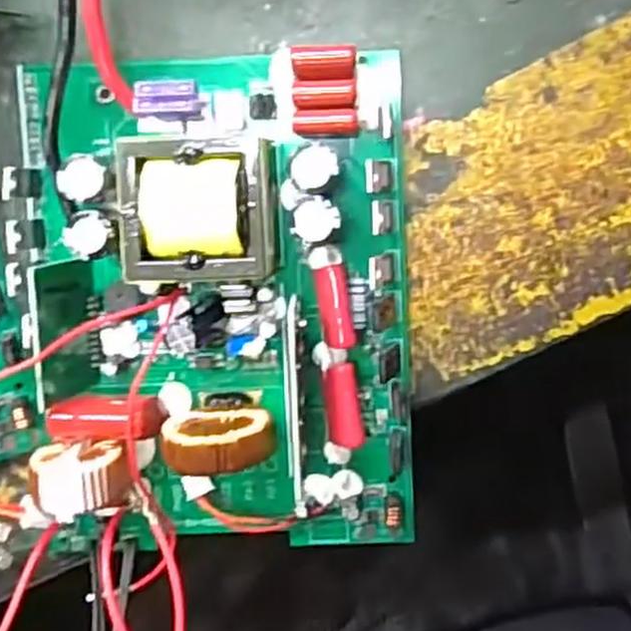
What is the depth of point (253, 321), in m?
0.230
